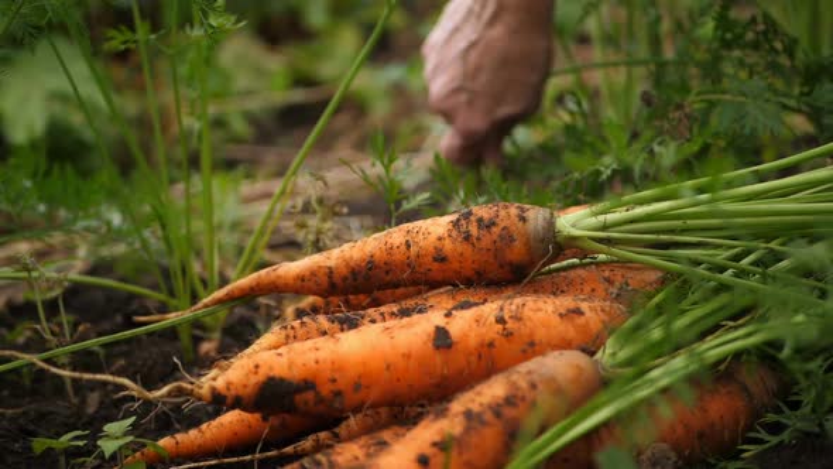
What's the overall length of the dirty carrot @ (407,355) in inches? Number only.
7.0
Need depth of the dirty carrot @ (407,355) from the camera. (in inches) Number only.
19.1
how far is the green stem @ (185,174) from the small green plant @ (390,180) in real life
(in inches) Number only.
3.9
